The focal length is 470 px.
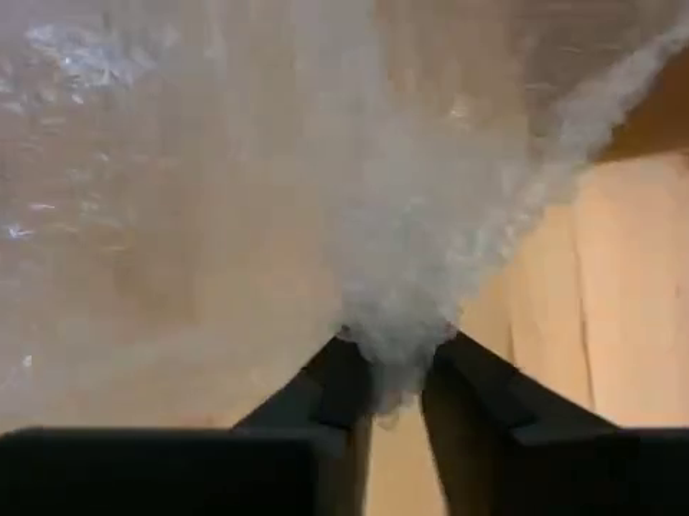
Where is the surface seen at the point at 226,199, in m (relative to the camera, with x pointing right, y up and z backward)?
(-0.041, 0.020, -0.164)

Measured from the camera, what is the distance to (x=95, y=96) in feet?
0.48

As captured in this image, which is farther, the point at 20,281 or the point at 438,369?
the point at 20,281

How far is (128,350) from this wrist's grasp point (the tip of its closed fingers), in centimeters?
10.1

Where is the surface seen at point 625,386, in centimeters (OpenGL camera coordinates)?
(15.3, -7.0, -24.5)

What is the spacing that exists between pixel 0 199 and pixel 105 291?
39mm

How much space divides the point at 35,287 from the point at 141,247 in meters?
0.03

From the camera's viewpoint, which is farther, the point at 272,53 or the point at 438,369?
the point at 272,53

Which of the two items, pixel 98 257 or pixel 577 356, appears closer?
pixel 98 257

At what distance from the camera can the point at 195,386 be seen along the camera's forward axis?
6.57 inches

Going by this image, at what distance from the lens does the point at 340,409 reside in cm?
6.2

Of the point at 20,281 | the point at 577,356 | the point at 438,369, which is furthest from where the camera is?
the point at 577,356

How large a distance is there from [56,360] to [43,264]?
0.03 meters

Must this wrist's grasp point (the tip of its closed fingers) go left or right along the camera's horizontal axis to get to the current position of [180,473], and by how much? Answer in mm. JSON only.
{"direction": "left", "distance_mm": 27}

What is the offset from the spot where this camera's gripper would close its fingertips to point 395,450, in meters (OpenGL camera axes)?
(0.007, -0.064, -0.090)

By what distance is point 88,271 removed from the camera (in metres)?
0.15

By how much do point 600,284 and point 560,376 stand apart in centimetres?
5.1

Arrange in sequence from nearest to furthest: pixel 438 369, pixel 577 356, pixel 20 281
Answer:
pixel 438 369 → pixel 20 281 → pixel 577 356

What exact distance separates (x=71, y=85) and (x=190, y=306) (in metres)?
0.08

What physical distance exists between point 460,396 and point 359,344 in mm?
21

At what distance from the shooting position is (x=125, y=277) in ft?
0.51

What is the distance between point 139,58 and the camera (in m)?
0.15

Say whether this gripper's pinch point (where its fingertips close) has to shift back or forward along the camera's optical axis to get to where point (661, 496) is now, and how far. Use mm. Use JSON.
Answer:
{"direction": "back", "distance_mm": 73}

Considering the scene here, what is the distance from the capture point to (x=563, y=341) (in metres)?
0.23

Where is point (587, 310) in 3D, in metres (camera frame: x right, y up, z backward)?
(0.124, -0.027, -0.230)

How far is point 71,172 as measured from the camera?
14.7 centimetres

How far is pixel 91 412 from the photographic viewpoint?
0.16 metres
